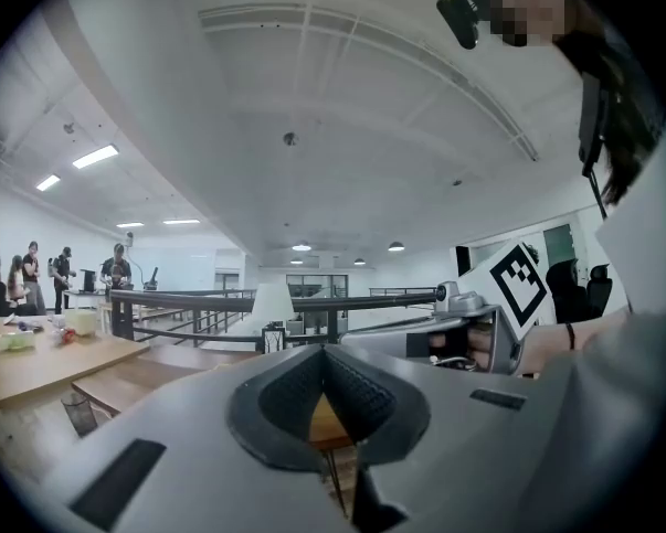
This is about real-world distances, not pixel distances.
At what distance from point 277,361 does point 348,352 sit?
0.040m

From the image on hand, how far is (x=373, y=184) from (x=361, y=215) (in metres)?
1.003

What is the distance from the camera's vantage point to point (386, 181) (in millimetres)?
2852

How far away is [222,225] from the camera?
2.359 m

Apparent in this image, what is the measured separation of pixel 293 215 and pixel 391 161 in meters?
2.458

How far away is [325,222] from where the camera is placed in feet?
13.746

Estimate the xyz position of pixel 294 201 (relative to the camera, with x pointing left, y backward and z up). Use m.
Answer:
(0.817, -3.364, 1.397)

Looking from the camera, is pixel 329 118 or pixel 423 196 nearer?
pixel 329 118

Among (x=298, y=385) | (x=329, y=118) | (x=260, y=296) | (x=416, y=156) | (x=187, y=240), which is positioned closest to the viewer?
(x=298, y=385)

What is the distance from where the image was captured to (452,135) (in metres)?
1.826

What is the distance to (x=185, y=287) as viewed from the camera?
11.324ft

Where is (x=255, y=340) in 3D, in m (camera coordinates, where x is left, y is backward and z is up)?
(0.414, -0.810, -0.405)

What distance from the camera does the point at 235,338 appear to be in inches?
31.19

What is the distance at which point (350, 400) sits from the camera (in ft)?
0.256

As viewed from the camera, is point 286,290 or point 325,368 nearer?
point 325,368

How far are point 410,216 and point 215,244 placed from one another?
5.313 metres

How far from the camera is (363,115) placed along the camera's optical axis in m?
1.725

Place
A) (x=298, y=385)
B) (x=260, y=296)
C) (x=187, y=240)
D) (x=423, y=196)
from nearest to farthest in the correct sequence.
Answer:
1. (x=298, y=385)
2. (x=260, y=296)
3. (x=423, y=196)
4. (x=187, y=240)

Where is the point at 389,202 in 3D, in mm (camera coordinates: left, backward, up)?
(-1228, -3404, 1380)

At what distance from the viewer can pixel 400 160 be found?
2.394 meters

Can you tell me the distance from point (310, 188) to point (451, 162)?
2592 mm

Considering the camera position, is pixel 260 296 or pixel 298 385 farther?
pixel 260 296

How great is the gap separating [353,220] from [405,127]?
242.4 centimetres
